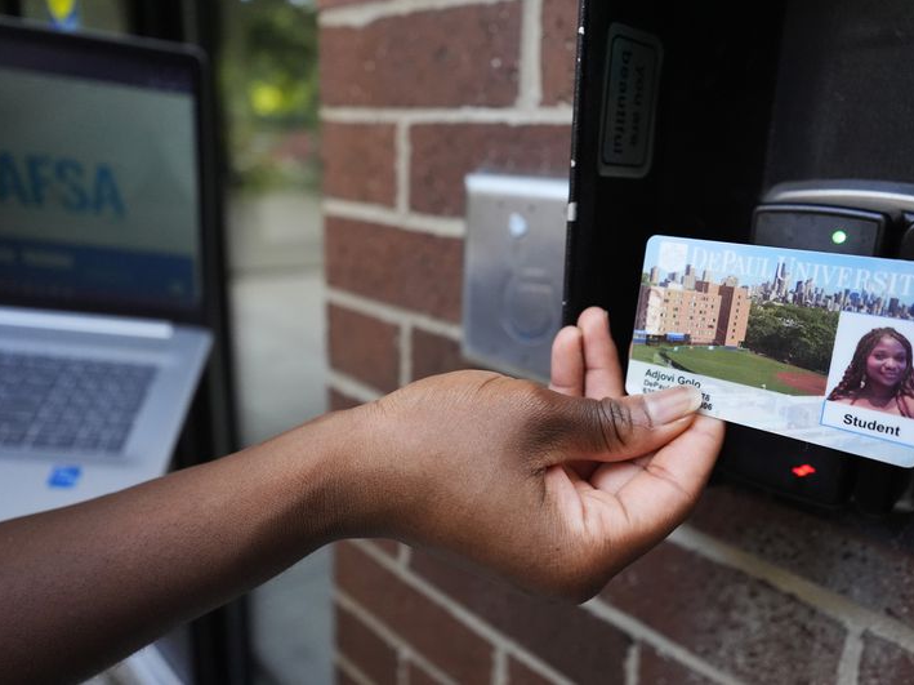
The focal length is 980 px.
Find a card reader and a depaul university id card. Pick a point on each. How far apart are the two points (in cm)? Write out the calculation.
Card reader: pixel (874, 238), depth ≈ 28.7 cm
Depaul university id card: pixel (797, 339), depth ≈ 28.0 cm
Gap in the image plane ≈ 3.9 cm
Depth gap = 28.7 - 28.0 = 0.7 cm
Distance = sqrt(gap in the image plane^2 + depth gap^2) = sqrt(3.9^2 + 0.7^2) = 4.0 cm
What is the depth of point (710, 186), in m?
0.334
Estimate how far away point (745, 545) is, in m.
0.384
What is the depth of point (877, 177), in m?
0.307
